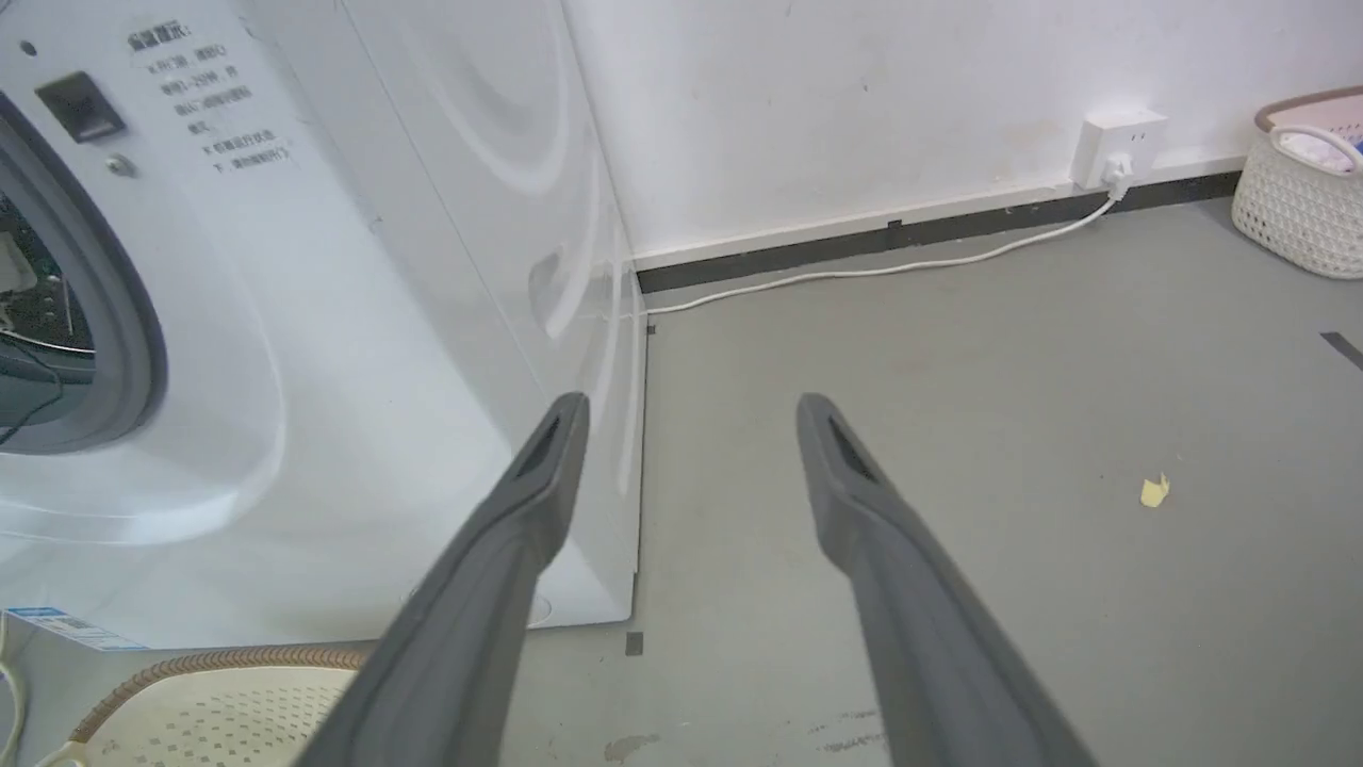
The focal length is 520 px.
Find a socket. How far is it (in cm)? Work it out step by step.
Pixel: (1119, 131)
Endpoints: (1080, 139), (1153, 159)
Apparent size = √((1153 − 1080)² + (159 − 139)²) = 76 px
Physical size ≈ 10.5 cm
Distance = focal length × physical size / apparent size = 520 × 10.5 / 76 = 71.8 cm
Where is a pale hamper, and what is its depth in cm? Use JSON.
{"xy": [219, 710], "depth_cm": 41.2}
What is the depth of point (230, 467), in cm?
32.7
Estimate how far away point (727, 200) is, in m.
0.750
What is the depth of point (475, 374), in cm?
25.3
